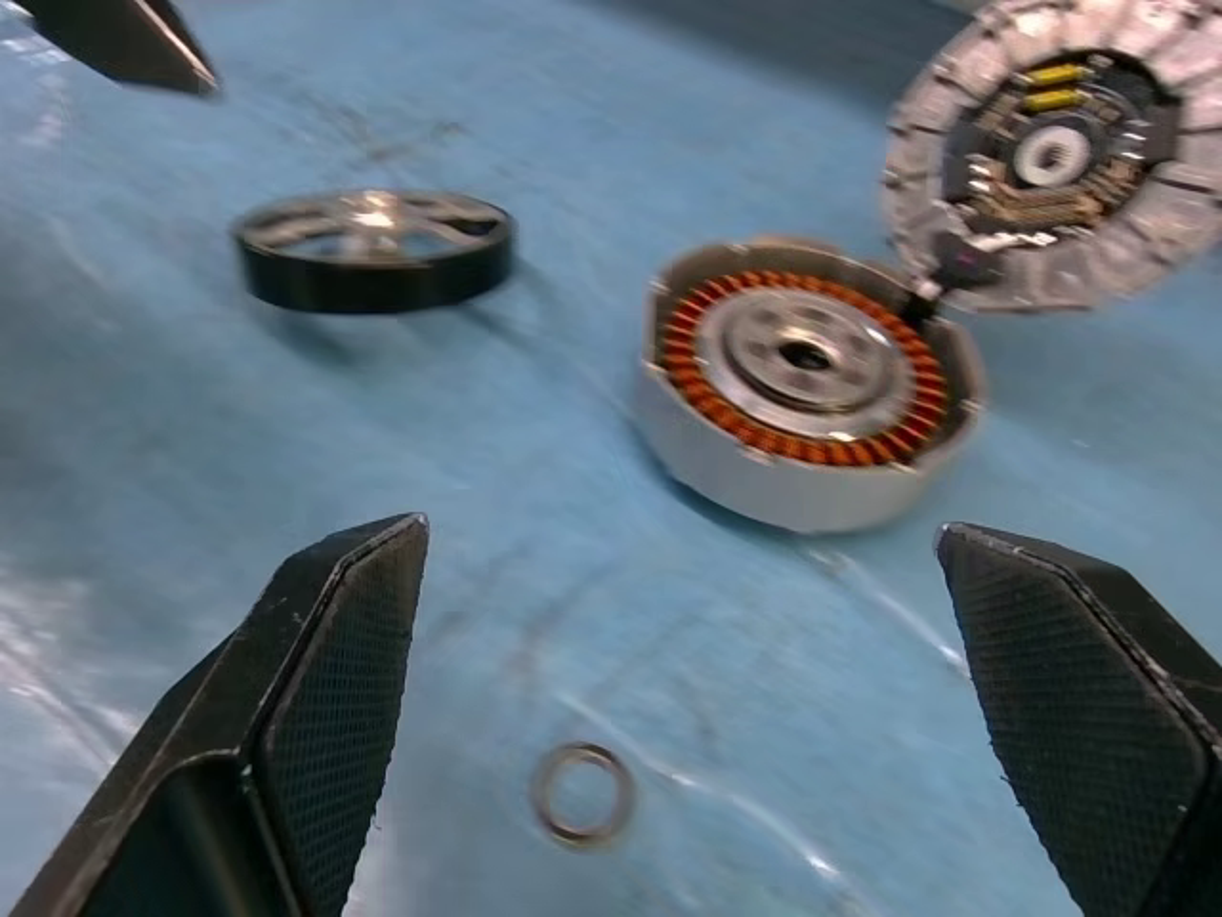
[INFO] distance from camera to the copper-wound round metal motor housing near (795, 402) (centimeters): 19
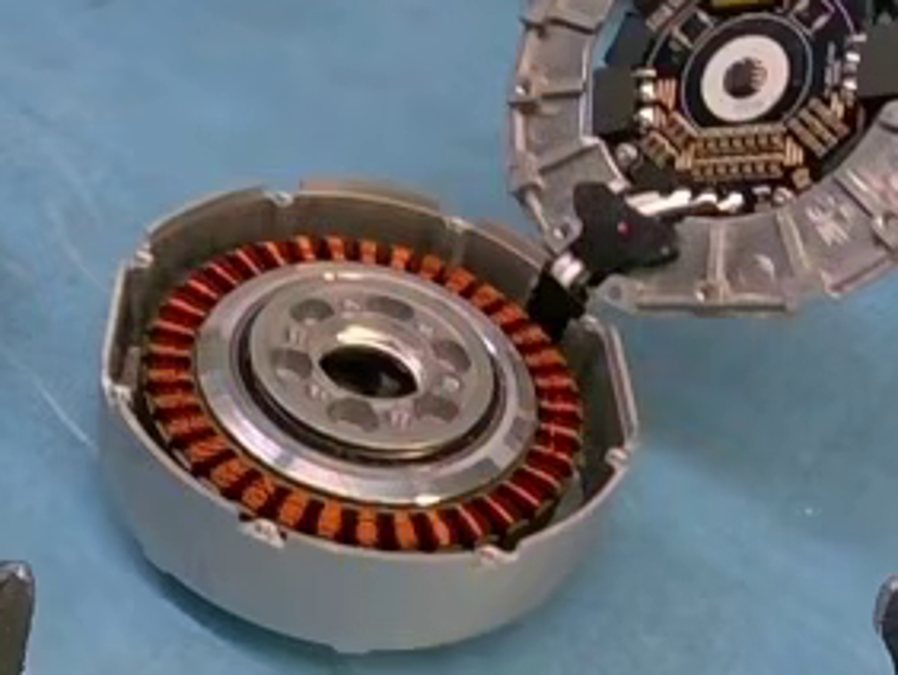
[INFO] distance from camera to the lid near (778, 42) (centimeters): 22
